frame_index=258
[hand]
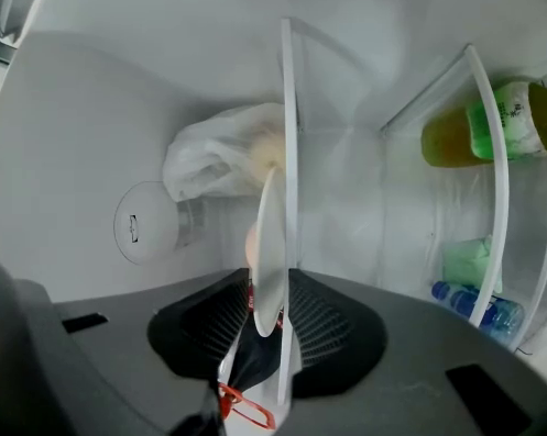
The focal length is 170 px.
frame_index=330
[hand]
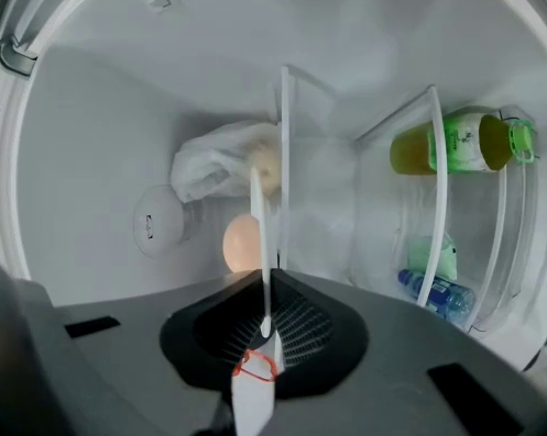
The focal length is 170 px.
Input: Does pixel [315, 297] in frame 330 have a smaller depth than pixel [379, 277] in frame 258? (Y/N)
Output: Y
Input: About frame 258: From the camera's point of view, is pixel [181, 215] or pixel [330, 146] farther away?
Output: pixel [330, 146]
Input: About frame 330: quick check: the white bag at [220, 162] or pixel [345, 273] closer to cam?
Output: the white bag at [220, 162]
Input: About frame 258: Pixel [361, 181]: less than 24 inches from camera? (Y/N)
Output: Y
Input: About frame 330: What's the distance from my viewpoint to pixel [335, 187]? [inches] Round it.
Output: 17 inches
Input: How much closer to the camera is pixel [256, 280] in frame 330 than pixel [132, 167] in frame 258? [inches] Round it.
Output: 3 inches
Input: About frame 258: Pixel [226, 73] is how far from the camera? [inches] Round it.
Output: 6 inches
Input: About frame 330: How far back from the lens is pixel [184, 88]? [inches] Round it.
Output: 7 inches
